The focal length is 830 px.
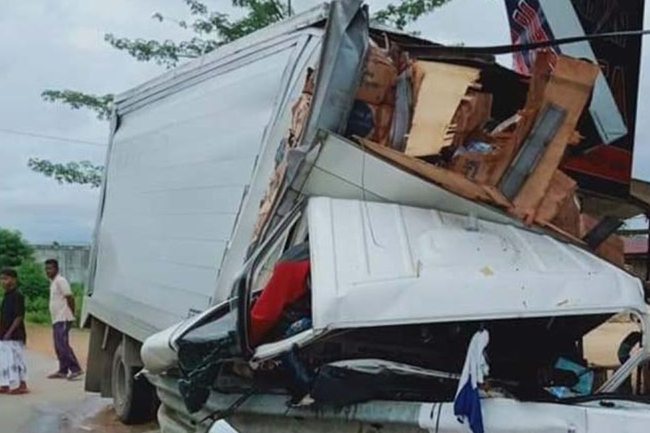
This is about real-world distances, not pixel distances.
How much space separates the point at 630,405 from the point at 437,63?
2304mm

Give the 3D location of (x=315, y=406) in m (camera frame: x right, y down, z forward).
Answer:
(-0.05, 0.89, 3.88)

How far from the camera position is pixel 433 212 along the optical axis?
4209 mm

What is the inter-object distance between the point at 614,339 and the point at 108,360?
1114cm

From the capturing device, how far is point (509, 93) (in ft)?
17.8

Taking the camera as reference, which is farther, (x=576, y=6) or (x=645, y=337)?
(x=576, y=6)

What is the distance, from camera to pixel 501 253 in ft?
12.3

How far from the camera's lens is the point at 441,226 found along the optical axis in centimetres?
403

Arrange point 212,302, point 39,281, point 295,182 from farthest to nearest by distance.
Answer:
point 39,281
point 212,302
point 295,182

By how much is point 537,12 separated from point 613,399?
197 inches

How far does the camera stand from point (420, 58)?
488cm

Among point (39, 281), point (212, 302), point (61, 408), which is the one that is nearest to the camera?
point (212, 302)

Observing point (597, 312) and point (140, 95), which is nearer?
point (597, 312)

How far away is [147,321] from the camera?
7077 mm

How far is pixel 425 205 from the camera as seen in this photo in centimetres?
424

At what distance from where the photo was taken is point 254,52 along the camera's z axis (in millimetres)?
6306

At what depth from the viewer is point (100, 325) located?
31.4 ft

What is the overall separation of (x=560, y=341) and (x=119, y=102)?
21.4ft

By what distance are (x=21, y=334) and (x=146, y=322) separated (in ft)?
15.8

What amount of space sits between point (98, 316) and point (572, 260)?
6.58 metres

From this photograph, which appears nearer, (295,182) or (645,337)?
(645,337)

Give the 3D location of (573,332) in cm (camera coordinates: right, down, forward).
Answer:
(135, 63, 453)

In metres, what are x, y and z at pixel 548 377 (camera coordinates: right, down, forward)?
(1.18, 0.85, 4.41)
